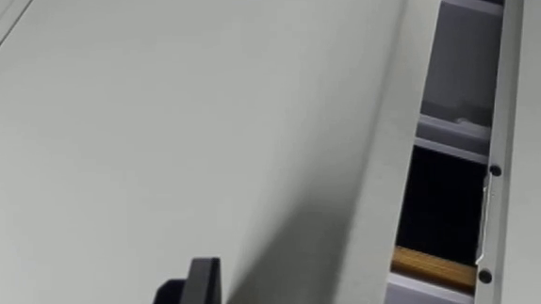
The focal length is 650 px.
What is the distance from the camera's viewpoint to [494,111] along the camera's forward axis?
0.887m

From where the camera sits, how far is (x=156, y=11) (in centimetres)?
85.2

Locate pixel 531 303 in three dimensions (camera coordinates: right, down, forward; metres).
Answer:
(0.276, 0.161, 0.673)

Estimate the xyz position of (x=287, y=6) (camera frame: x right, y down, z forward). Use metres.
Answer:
(0.024, -0.194, 0.880)

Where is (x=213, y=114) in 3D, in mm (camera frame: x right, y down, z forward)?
(-66, -43, 755)

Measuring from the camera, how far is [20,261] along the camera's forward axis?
0.622 m

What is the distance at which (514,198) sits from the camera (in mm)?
757

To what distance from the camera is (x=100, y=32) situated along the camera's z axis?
82.2cm

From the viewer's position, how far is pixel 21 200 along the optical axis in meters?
0.665

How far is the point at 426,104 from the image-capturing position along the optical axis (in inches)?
35.36

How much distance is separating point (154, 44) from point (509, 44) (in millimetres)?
492

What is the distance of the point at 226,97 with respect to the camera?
77.3 centimetres

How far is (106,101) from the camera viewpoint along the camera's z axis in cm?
75.4
